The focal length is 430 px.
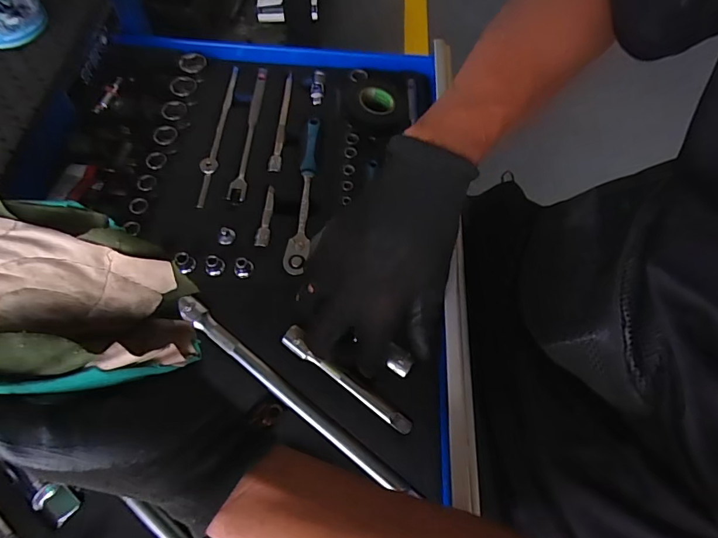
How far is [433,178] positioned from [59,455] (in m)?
0.26

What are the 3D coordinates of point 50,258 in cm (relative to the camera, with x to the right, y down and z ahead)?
(-15.5, -0.5, 21.6)

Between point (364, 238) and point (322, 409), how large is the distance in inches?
5.49

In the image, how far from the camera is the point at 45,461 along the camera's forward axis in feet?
0.64

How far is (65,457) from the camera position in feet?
0.65

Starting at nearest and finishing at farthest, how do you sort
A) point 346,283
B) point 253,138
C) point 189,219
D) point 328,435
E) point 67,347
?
point 67,347
point 346,283
point 328,435
point 189,219
point 253,138

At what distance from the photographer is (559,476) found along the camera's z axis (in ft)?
1.16

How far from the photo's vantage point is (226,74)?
0.48m

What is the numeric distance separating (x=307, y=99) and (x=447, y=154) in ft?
0.80

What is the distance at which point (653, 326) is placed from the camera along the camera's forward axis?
0.31 m

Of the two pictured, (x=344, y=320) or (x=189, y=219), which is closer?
(x=344, y=320)

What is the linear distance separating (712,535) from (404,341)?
25.1 centimetres

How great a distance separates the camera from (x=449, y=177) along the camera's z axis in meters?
0.29

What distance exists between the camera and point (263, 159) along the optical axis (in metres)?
0.44

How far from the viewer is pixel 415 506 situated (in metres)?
0.25

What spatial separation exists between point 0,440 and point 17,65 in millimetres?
316

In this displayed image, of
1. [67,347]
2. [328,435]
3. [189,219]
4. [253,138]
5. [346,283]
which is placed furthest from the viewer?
[253,138]

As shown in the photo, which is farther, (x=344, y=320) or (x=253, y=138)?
(x=253, y=138)

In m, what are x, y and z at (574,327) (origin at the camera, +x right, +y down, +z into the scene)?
(0.170, 0.046, 0.341)

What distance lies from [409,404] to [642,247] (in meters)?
0.21

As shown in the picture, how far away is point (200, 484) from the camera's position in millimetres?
225

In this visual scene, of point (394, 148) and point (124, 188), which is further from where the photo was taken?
point (124, 188)

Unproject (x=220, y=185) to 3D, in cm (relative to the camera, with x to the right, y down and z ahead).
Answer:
(-13.4, -8.1, 42.1)
